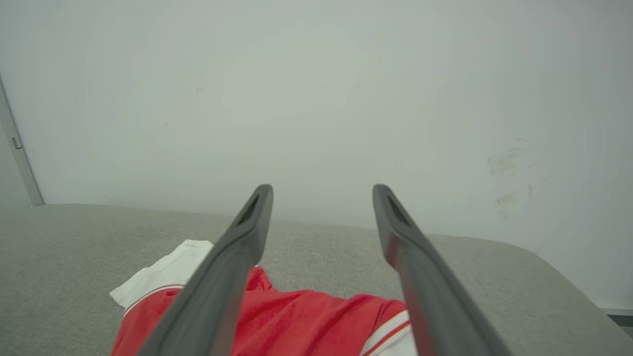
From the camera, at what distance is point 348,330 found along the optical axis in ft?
0.705

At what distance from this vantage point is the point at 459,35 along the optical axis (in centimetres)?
50.1

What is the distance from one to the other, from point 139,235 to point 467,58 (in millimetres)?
718

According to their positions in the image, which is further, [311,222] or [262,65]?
[311,222]

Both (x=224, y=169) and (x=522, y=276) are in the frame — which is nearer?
(x=522, y=276)

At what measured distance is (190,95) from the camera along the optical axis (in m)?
0.617

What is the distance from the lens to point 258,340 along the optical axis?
0.702ft

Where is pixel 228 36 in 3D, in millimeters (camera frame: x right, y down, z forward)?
(-199, -323, 562)

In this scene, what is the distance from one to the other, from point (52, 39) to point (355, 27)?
78.7 centimetres

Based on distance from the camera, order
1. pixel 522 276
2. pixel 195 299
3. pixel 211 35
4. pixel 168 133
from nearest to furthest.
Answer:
pixel 195 299, pixel 522 276, pixel 211 35, pixel 168 133

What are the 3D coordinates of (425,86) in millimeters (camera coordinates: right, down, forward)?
(239, -201, 540)

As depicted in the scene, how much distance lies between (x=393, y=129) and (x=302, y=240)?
334 mm

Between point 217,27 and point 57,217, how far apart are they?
1.718 ft

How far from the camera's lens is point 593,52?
47.3 centimetres

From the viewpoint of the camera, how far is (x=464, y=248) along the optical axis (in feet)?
1.394

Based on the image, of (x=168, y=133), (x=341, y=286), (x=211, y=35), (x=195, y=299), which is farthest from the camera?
(x=168, y=133)

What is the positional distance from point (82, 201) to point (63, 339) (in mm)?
735

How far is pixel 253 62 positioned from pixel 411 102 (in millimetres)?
372

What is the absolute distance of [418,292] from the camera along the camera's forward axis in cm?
6.5

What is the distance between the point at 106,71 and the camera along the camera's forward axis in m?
0.627

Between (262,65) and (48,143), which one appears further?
(48,143)

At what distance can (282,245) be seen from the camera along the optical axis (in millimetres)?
406

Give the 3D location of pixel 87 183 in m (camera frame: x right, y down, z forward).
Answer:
(-0.706, 0.017, 0.749)
